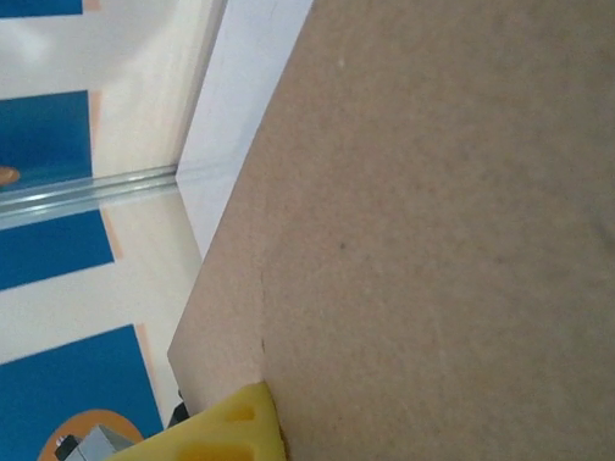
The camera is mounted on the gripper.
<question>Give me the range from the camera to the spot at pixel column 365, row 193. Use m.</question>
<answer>0.061 meters</answer>
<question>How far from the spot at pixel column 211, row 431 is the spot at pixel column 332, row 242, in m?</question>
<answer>0.034 meters</answer>
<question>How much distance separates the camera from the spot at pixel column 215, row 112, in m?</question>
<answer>0.564 meters</answer>
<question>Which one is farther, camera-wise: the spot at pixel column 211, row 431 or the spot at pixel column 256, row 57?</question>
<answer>The spot at pixel column 256, row 57</answer>
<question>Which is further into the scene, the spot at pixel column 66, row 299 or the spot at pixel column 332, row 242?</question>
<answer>The spot at pixel column 66, row 299</answer>
